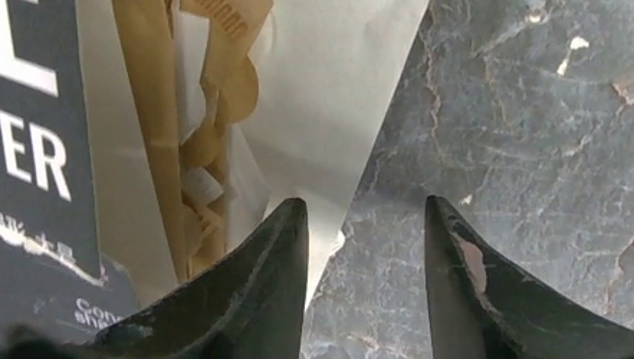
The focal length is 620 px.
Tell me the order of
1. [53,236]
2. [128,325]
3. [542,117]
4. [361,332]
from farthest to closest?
[361,332] > [542,117] > [53,236] > [128,325]

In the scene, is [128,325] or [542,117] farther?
[542,117]

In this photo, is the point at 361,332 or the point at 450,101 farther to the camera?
the point at 361,332

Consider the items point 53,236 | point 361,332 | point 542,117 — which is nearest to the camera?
point 53,236

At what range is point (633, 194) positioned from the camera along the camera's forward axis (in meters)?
0.134

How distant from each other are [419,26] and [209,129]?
1.85 inches

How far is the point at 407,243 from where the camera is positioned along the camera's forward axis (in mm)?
163

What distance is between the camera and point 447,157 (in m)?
0.143

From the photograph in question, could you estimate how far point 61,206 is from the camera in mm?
96

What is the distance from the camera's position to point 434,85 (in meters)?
0.132

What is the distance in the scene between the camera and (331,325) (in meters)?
0.193

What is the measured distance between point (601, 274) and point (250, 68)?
100mm

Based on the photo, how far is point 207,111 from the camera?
117 millimetres

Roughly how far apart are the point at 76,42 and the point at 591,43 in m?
0.092

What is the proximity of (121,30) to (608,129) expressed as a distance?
97 millimetres

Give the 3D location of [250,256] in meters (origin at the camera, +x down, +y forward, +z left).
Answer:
(0.013, 0.106, 0.011)

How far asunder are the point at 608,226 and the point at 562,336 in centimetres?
8.3

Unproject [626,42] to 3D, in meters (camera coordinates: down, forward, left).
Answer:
(-0.027, 0.114, -0.060)

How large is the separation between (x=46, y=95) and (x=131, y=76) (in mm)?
12

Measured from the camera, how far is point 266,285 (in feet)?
0.307

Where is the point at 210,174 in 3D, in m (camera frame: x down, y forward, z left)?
(-0.001, 0.128, 0.021)

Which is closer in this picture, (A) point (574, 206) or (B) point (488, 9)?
(B) point (488, 9)

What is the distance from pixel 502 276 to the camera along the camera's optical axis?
9.3cm
